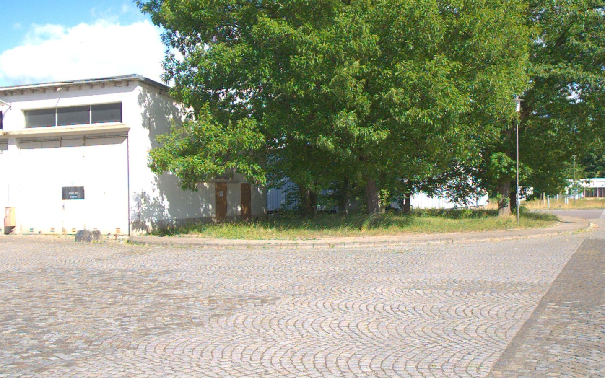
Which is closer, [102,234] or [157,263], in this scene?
[157,263]

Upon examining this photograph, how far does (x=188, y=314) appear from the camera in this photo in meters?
8.94

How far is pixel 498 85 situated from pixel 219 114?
990cm

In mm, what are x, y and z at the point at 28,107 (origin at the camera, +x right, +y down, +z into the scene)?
(-10854, -3082, 27501)

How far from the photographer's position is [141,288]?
11.7 metres

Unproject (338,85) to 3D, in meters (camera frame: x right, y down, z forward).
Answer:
(1.09, -2.99, 20.47)

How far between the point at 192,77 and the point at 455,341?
17.9 meters

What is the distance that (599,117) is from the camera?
35.3m

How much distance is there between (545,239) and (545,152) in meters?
21.3

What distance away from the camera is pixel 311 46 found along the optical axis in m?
19.9

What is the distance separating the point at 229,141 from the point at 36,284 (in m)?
10.5

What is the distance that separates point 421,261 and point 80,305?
782 cm

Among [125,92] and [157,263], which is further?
[125,92]

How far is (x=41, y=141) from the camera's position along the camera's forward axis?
27469 millimetres

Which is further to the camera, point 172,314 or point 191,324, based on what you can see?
point 172,314

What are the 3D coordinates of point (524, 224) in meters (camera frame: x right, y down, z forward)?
(9.50, 1.46, 28.50)

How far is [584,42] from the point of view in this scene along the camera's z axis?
2991 centimetres

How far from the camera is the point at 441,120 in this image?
22.0 m

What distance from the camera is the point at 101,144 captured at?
26.2 m

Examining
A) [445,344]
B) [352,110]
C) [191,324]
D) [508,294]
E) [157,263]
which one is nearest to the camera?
[445,344]

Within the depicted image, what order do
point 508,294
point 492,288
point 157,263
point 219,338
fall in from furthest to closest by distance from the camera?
1. point 157,263
2. point 492,288
3. point 508,294
4. point 219,338

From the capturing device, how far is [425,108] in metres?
21.3

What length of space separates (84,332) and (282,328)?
7.48 ft
